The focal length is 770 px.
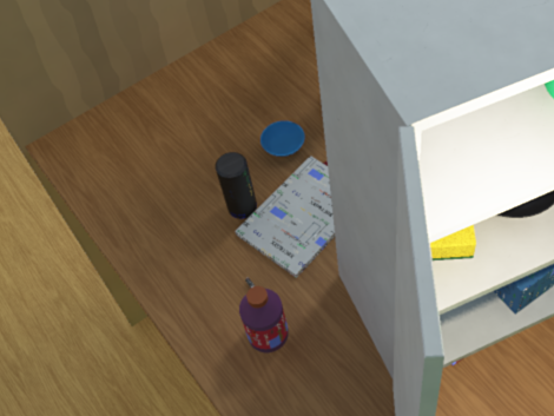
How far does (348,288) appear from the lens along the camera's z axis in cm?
125.6

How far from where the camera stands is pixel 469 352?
117.9 centimetres

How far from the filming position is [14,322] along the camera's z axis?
2.252m

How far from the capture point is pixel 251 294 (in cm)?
114.0

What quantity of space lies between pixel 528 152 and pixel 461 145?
0.255 feet

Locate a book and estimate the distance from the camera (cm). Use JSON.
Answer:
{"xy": [294, 219], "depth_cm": 134.9}

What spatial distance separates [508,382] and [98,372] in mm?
1292

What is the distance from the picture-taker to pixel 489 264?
1026mm

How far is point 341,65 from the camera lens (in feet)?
2.550

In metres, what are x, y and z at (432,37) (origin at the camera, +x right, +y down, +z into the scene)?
(0.145, -0.160, 0.704)

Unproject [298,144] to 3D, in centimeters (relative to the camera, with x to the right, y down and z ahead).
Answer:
(4.2, -12.0, 144.3)

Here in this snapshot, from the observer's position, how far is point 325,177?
1391mm

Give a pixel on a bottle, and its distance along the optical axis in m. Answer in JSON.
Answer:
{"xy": [264, 319], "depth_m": 1.151}

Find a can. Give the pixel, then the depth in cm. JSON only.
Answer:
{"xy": [236, 184], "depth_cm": 128.6}

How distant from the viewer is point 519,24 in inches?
27.61
